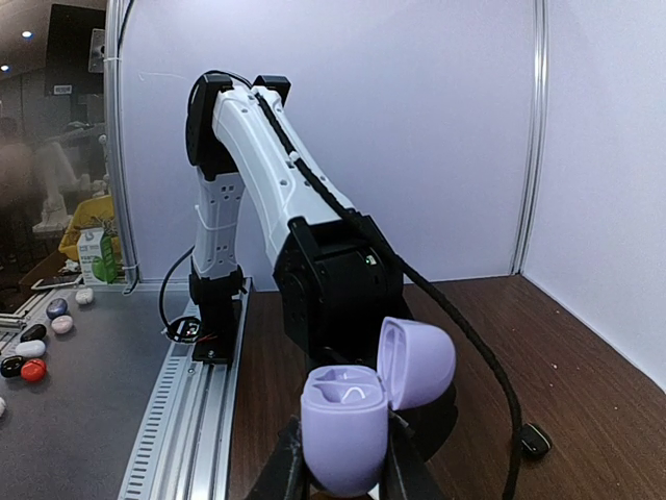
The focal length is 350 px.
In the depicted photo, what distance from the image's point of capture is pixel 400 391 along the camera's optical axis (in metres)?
0.07

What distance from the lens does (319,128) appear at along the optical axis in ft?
2.36

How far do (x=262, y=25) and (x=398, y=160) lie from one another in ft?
1.38

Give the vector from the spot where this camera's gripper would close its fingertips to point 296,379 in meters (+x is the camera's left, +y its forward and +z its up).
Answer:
(0.065, 0.411, -0.144)

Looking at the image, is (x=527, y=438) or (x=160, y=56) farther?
(x=160, y=56)

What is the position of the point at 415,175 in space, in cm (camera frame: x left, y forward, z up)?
(-17.9, 78.9, 16.5)

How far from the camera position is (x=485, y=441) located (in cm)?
38.5

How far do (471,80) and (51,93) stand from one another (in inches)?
38.94

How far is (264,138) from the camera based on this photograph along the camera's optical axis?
0.27 meters

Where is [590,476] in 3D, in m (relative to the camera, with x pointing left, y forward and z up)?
(-0.319, 0.299, -0.289)

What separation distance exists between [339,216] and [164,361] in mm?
440

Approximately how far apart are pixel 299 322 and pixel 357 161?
22.97 inches

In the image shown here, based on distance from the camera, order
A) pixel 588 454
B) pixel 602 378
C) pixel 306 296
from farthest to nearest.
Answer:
pixel 602 378 → pixel 588 454 → pixel 306 296

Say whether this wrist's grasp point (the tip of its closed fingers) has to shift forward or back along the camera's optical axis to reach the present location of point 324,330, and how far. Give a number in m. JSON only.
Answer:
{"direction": "forward", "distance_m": 0.125}

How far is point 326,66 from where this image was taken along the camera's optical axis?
26.48 inches

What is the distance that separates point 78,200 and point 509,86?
4.726 feet

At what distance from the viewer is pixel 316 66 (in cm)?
67.0

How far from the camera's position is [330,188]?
26.3 centimetres

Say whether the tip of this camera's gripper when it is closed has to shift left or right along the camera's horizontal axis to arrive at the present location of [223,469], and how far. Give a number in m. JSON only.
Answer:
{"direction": "left", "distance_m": 0.135}

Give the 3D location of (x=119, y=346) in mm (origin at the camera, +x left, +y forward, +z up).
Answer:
(392, 532, -177)

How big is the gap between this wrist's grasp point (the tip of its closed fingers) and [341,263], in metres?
0.14

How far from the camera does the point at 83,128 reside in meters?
0.69

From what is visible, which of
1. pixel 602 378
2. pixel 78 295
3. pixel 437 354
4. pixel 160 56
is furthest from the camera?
pixel 78 295

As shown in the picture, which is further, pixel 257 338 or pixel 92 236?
pixel 92 236

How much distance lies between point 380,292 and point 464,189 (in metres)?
0.68

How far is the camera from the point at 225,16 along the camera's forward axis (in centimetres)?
59.7

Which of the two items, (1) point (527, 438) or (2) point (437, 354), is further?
(1) point (527, 438)
